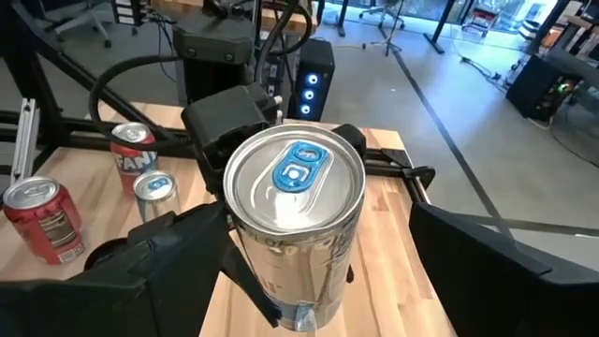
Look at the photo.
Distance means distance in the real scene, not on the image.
the spot at [134, 268] to the spot at [543, 109] straight line	368.1 cm
the spot at [206, 15] to the spot at [593, 212] straight line	272.0 cm
the spot at [550, 91] to the spot at [199, 311] straight line	357.4 cm
the spot at [199, 311] depth value	8.2 cm
